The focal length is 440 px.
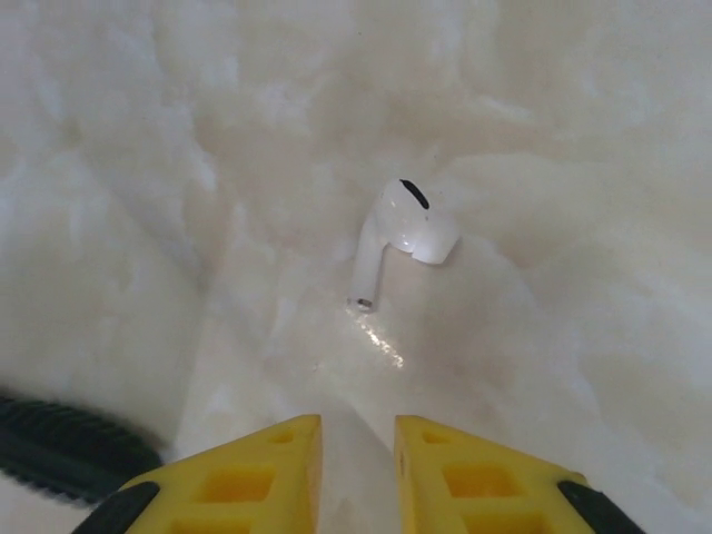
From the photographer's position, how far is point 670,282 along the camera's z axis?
0.319 ft

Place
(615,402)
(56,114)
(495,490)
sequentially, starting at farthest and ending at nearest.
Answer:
(56,114) → (615,402) → (495,490)

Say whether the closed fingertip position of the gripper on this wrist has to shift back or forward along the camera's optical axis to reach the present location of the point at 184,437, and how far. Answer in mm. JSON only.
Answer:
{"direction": "forward", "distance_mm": 21}

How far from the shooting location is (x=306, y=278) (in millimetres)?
116

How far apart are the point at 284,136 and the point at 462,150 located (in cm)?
5.0

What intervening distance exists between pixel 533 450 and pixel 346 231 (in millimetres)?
68

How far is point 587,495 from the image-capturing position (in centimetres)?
6.0

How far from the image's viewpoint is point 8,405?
0.377ft

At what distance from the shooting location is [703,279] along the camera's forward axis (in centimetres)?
9.6

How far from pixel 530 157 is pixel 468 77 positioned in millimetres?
28

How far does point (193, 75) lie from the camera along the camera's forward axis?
13.7cm

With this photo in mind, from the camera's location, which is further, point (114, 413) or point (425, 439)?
point (114, 413)

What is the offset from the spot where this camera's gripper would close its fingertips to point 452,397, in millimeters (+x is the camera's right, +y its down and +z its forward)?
(22, -6, 9)

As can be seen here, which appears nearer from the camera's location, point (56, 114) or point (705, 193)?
point (705, 193)

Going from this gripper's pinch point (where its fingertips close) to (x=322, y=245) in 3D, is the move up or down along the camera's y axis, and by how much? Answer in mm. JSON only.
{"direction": "up", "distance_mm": 42}

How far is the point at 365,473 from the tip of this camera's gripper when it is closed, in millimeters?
16

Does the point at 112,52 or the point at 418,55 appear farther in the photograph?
the point at 112,52

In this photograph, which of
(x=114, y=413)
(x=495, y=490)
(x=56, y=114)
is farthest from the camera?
(x=56, y=114)

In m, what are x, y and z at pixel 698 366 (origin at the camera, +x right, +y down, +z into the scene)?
(0.073, 0.020, 0.093)

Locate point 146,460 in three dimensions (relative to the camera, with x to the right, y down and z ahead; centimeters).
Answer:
(-5.2, 4.6, 10.6)

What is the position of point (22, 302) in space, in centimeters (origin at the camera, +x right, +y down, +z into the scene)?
(-10.3, 0.9, 13.4)

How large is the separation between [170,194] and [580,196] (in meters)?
0.112

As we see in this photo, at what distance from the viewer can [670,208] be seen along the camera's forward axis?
0.100 metres

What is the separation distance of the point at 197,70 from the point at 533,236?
112mm

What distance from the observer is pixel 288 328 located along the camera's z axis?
0.374 ft

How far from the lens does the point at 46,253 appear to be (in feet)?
0.444

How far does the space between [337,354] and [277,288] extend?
24 mm
